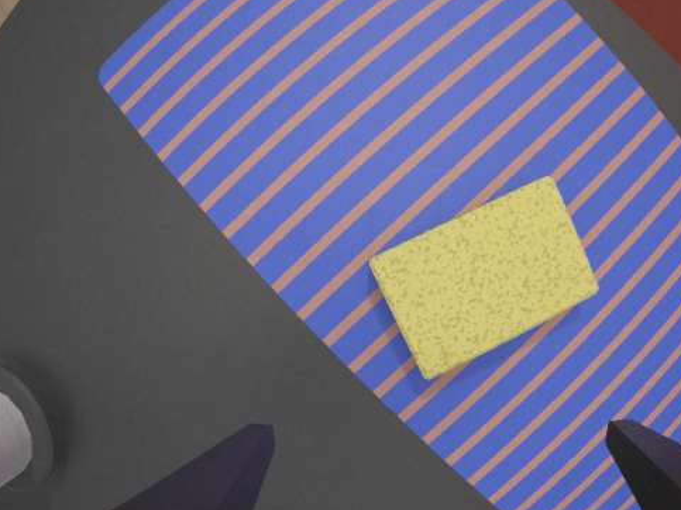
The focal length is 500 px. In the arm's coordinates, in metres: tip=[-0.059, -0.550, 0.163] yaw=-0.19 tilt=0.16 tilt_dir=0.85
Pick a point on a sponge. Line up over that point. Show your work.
Sponge: at (485, 276)
Going straight down, the gripper lands at: (398, 328)
Gap right in the image ≈ 0.042 m
Gap up in the image ≈ 0.030 m
Image right, in the arm's axes = (cos(yaw), sin(yaw)) = (cos(-0.19), sin(-0.19)) = (0.982, -0.189)
Image up, in the arm's axes = (-sin(yaw), cos(yaw)) = (0.189, 0.982)
Move = gap right × image right + gap up × image up = 0.042 × (0.982, -0.189) + 0.030 × (0.189, 0.982) = (0.047, 0.022) m
Goal = tip + move = (-0.059, -0.550) + (0.047, 0.022) = (-0.012, -0.528) m
Length of the move = √(0.047² + 0.022²) = 0.052 m
Lined up before the move (within 0.02 m)? 0.052 ≥ 0.02, so no
